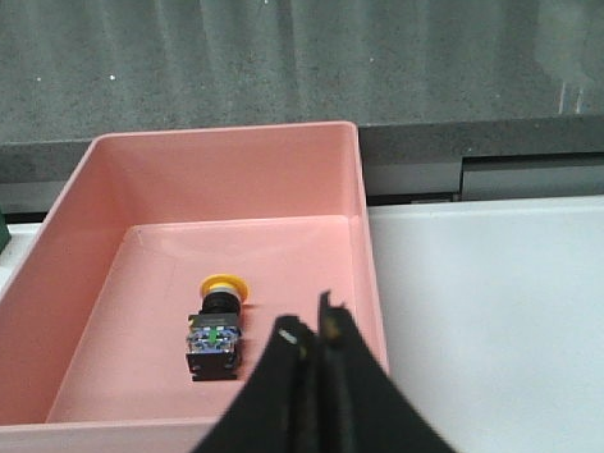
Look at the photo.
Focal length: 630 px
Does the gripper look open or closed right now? The gripper looks closed or nearly closed, with its dark finger tips close together.
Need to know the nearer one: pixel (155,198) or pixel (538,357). Pixel (538,357)
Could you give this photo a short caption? Robot gripper by a pink bin
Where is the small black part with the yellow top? It is lying inside the pink bin.
